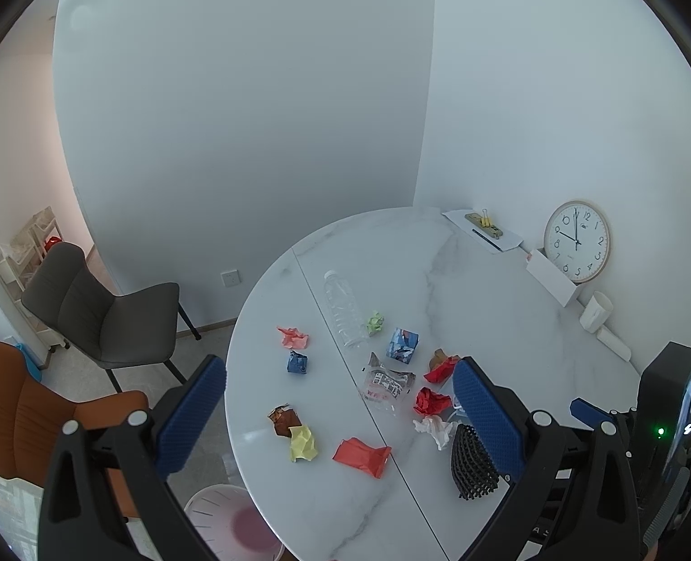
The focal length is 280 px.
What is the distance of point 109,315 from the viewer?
92.1cm

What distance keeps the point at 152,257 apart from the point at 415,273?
1130 mm

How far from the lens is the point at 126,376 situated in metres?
1.16

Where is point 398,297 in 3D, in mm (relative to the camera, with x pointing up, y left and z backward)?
(-41, -129, -664)

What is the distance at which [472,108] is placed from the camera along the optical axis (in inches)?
34.95

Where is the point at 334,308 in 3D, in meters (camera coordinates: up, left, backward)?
(-0.064, 0.026, -0.629)

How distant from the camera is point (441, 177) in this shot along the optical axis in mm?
1220

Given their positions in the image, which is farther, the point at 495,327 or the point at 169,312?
the point at 169,312

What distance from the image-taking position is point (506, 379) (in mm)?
486

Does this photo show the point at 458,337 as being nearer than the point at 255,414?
No

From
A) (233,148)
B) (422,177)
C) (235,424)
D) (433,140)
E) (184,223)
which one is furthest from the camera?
(422,177)

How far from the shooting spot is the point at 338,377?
496 mm

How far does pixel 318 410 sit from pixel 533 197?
3.083 feet

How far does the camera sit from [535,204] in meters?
0.78

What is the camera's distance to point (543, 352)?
0.54 meters

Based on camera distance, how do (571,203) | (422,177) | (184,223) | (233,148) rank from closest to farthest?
(571,203)
(233,148)
(184,223)
(422,177)

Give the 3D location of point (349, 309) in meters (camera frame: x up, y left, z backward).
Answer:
(-0.066, -0.009, -0.628)

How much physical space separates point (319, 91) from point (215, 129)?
1.425 feet

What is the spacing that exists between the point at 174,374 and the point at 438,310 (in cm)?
100.5

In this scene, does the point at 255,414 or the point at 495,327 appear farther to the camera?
the point at 495,327

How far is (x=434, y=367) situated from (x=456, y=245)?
1.634 ft

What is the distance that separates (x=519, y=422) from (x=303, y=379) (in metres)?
0.46

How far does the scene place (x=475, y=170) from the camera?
1007 millimetres
